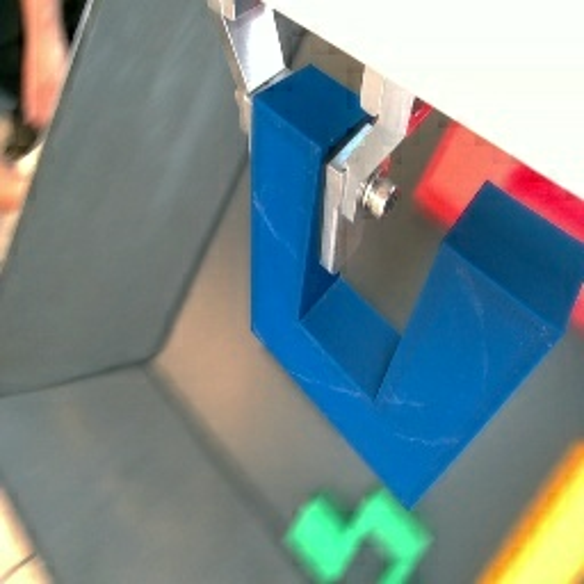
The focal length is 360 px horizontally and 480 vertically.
The spot at (514,461) and the spot at (468,416): which one is nearer to the camera?
=> the spot at (468,416)
Is the distance from the camera to the spot at (167,190) smaller than the distance from the camera to the spot at (347,357)? (Y/N)
=> N
Determine whether the spot at (258,393) is positioned at a distance of less than 21 centimetres from the camera. (Y/N)
=> N
Estimate the distance that separates the spot at (418,226) and the spot at (468,416). Report lengths in centimeters. Spell it out.
=> thirty-two centimetres
Estimate depth: the spot at (418,226). Report lengths in centimeters. Spell it out.
=> forty centimetres
What depth would a depth sensor at the camera report for the spot at (322,541) (centimeters)? Spell it out.
=> forty centimetres
The spot at (258,393) from the spot at (167,190), distance (centimeters)? Spell it out.
=> twenty-three centimetres
